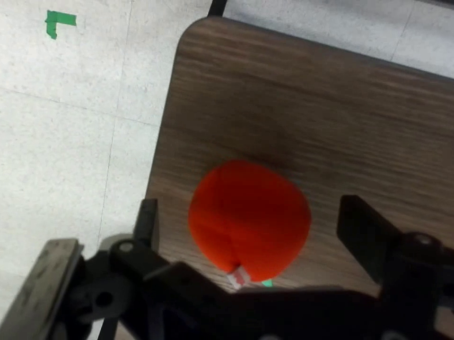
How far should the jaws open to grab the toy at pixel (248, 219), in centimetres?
5
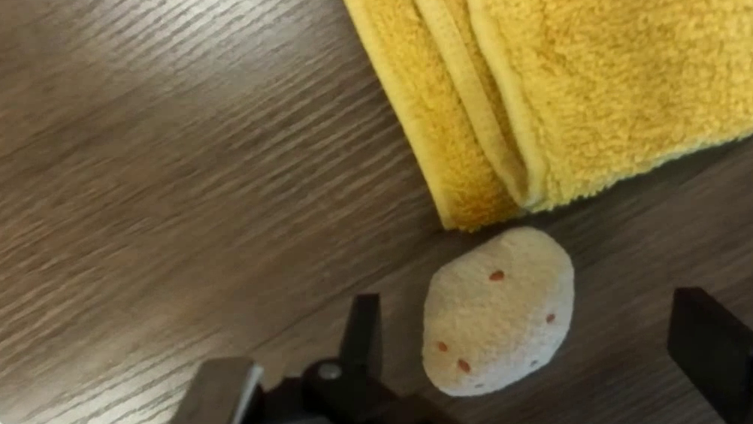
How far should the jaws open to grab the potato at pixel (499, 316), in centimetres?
5
